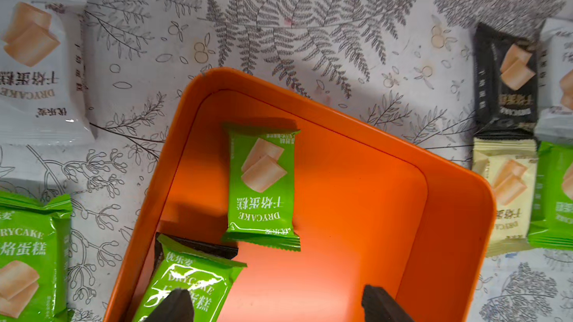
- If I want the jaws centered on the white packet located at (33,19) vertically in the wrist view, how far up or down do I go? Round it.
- 8 centimetres up
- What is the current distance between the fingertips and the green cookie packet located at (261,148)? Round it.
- 9 centimetres
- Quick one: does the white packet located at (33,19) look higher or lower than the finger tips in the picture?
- Higher
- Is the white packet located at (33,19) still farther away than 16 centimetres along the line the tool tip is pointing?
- No
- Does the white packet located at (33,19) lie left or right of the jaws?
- Left
